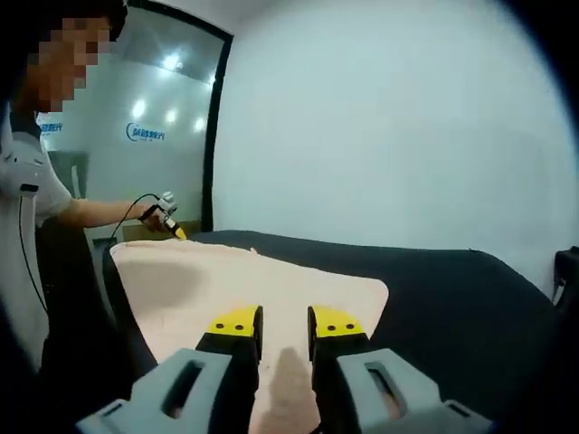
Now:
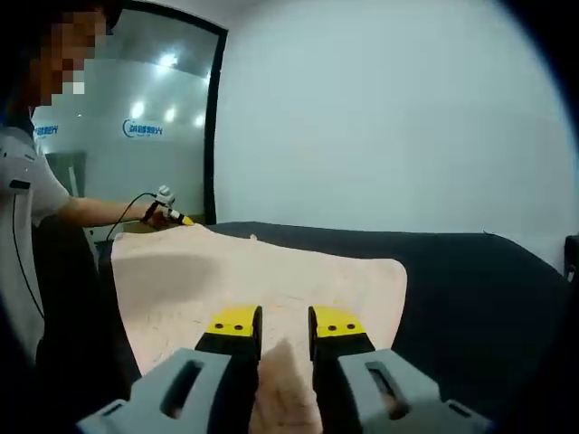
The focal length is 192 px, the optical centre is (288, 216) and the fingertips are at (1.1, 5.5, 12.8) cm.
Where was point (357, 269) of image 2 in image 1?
[344, 286]
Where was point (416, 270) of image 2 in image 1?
[398, 289]
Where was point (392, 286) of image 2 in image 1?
[373, 302]
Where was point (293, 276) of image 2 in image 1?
[285, 288]
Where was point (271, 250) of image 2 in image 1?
[266, 262]
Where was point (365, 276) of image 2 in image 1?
[351, 292]
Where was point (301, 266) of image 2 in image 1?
[292, 279]
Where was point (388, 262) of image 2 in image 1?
[372, 281]
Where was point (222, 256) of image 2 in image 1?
[220, 266]
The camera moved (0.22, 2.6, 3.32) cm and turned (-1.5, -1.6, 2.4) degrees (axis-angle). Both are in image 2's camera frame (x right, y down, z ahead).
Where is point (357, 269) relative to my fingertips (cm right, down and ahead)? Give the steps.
Same point in image 1: (344, 286)
Lens distortion: small
With the camera's turn undone = (344, 286) rotated by (1.5, 1.6, -2.4) degrees = (352, 278)
Shift in y = 278 - 269 = 9 px, too small to triangulate
Estimated depth ~ 26.7 cm
Right of the camera ~ 10.4 cm
Down from the camera ~ 8.0 cm
Offset = (right, down, depth) - fingertips = (10.4, 8.0, 26.7) - (1.1, 5.5, 12.8) = (9.3, 2.5, 13.9) cm
Would closing now pinch that exact spot? no
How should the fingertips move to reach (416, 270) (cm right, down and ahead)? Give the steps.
Same point in image 1: (398, 289)
Lens distortion: too large to triangulate
Estimated depth ~ 24.3 cm
Right of the camera ~ 20.1 cm
Down from the camera ~ 8.5 cm
Offset = (right, down, depth) - fingertips = (20.1, 8.5, 24.3) - (1.1, 5.5, 12.8) = (19.0, 3.0, 11.5) cm
Would closing now pinch that exact spot? no
